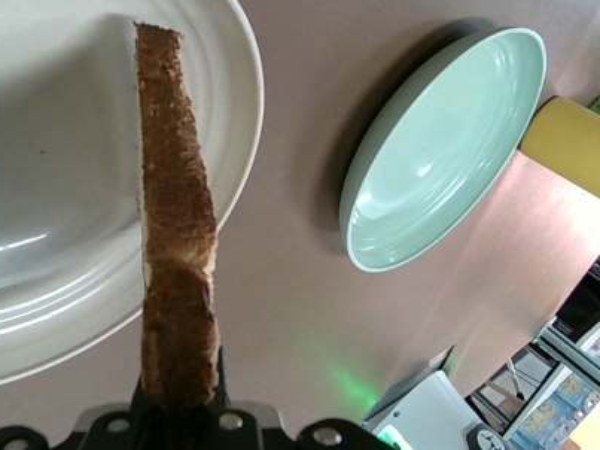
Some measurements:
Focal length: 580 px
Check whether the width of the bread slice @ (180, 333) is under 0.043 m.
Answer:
Yes
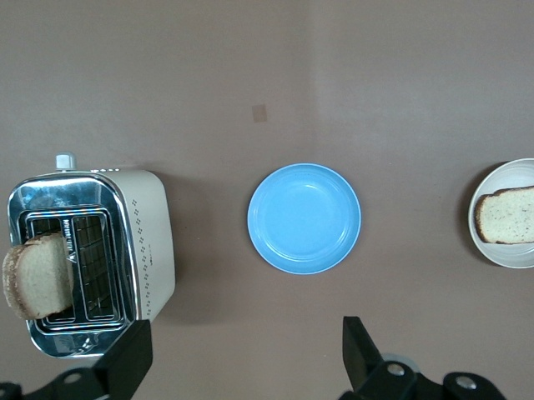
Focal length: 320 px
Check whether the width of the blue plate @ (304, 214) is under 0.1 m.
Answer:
No
